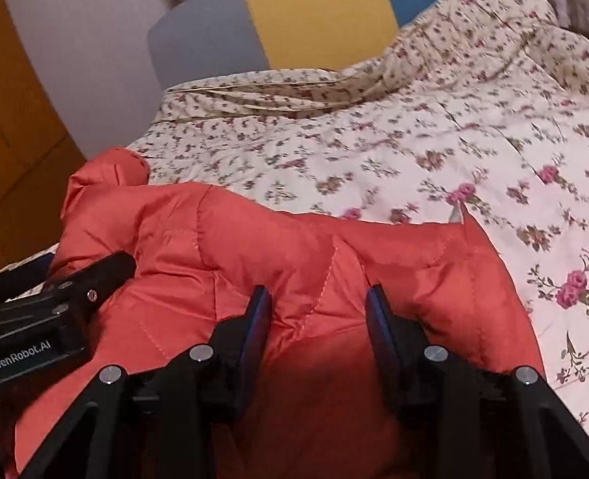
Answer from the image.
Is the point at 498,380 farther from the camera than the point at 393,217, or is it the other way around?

The point at 393,217

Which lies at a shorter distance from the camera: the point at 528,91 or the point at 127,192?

The point at 127,192

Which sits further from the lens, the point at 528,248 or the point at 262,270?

The point at 528,248

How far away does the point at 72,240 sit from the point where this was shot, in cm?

About 15.4 cm

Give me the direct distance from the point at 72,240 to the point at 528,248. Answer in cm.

About 29.6 cm

